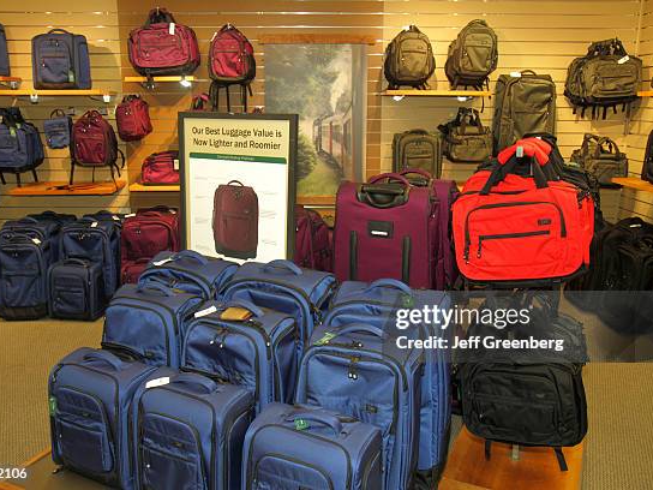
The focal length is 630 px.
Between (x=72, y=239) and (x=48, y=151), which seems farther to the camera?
(x=48, y=151)

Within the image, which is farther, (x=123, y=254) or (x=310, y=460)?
(x=123, y=254)

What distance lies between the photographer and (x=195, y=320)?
7.70 ft

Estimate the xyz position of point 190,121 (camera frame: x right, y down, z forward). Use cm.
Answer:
(-70, -64, 326)

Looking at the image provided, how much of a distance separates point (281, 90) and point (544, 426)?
4.26 metres

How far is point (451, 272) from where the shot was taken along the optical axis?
10.9 ft

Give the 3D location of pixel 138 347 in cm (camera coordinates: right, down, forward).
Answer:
(-74, 41, 249)

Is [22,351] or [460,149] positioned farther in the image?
[460,149]

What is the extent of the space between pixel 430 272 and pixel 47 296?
3257mm

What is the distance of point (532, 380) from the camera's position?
237 cm

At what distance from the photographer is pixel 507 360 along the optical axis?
8.04 ft

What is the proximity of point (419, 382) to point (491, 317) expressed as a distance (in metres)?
0.76

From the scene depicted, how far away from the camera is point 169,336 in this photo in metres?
2.42

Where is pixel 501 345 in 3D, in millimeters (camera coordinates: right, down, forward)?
(708, 406, 2583)

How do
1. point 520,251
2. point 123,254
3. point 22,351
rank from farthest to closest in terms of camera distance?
point 123,254, point 22,351, point 520,251

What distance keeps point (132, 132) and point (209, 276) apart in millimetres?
3122

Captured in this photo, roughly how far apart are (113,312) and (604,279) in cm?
382

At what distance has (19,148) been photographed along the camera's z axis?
5.35 metres

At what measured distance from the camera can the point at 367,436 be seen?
1.89 metres

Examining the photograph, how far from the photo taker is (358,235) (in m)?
3.15

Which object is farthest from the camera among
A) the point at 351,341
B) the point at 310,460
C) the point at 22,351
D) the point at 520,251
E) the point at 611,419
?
the point at 22,351

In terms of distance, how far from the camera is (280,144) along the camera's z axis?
10.00ft

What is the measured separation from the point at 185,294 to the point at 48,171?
13.5 feet
